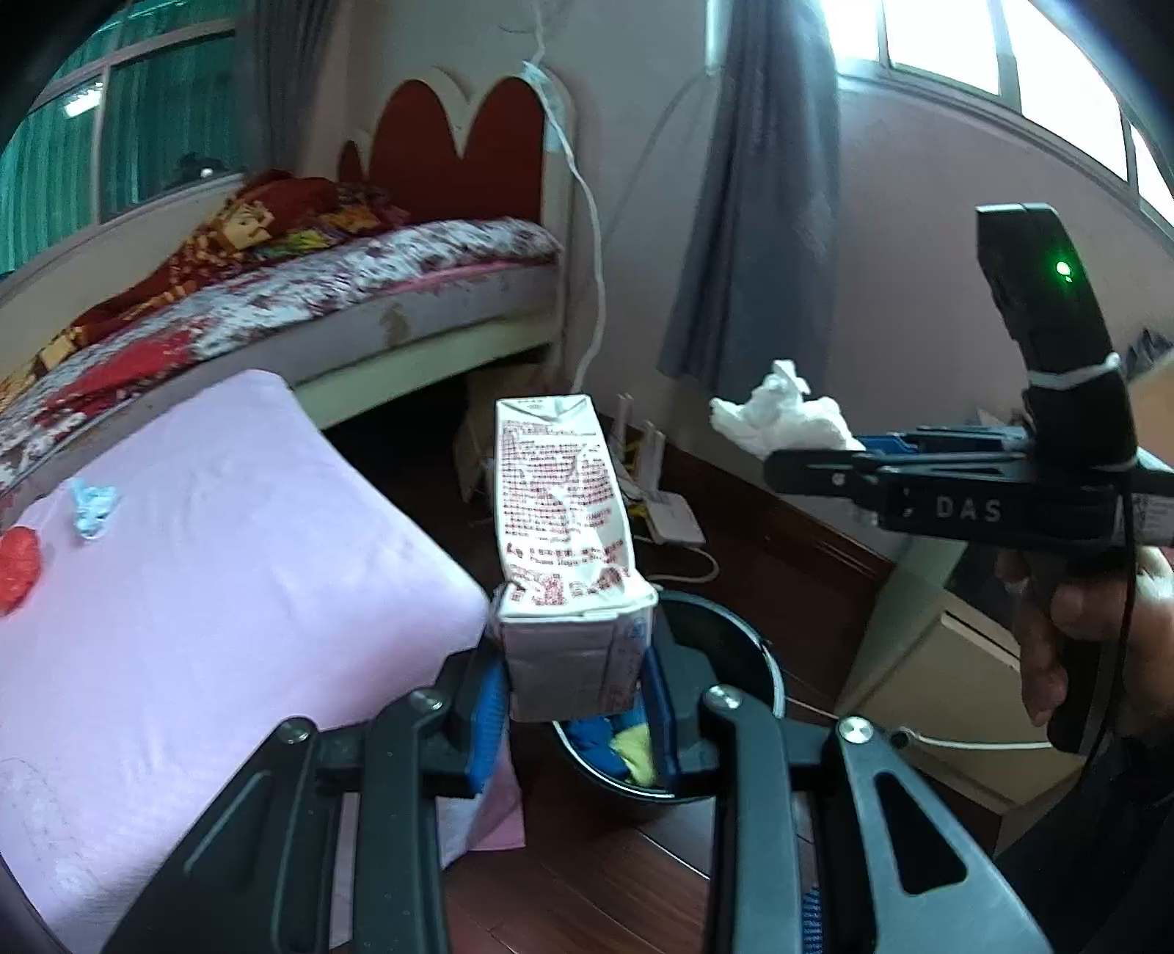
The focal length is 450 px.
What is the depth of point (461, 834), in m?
0.370
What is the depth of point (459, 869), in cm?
41.3
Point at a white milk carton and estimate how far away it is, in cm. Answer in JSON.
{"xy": [572, 607], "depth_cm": 9.3}
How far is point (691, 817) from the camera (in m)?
0.482
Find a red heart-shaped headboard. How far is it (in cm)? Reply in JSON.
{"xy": [495, 180], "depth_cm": 92.9}
